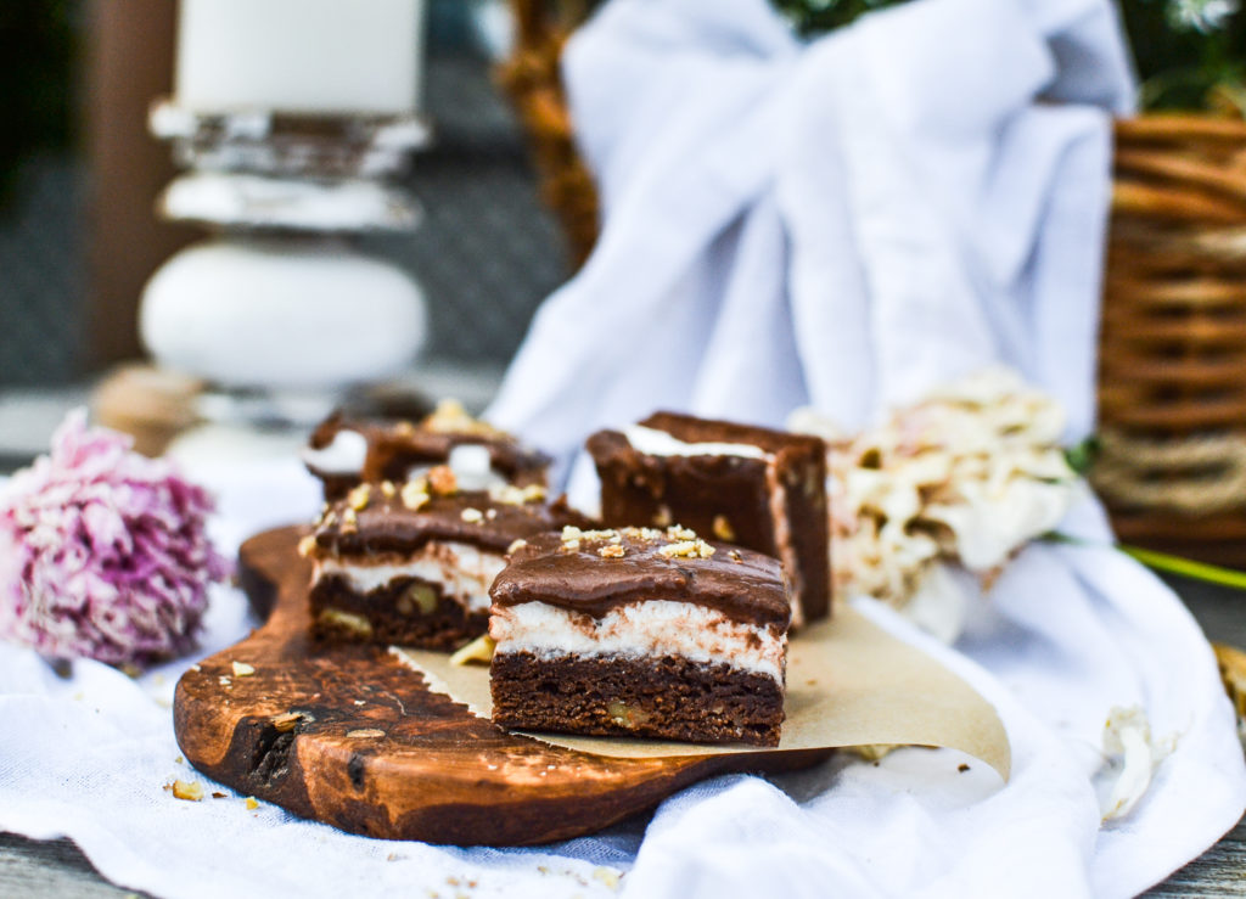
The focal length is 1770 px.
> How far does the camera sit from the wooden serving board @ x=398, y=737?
31 centimeters
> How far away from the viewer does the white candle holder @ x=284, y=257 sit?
53 centimeters
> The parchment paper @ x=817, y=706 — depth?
33 centimeters
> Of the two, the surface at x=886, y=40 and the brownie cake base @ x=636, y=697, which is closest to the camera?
the brownie cake base @ x=636, y=697
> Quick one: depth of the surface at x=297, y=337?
52 centimeters
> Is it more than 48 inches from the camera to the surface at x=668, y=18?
no
